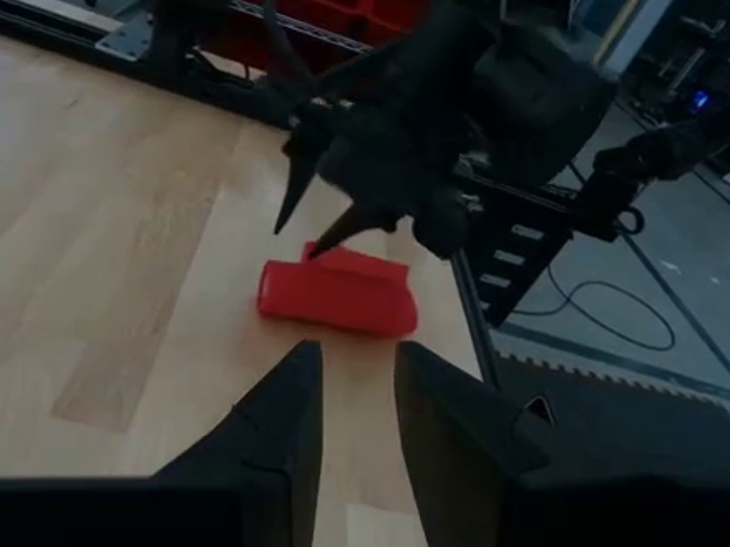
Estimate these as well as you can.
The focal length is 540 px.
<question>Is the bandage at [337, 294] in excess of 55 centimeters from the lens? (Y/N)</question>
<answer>N</answer>
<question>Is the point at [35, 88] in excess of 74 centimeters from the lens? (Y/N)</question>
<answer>N</answer>
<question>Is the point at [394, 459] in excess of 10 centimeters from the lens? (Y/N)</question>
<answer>Y</answer>
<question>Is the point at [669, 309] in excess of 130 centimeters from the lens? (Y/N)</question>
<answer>Y</answer>
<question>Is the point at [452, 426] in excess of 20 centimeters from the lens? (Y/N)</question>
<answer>N</answer>
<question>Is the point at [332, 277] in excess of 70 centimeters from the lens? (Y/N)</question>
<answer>N</answer>
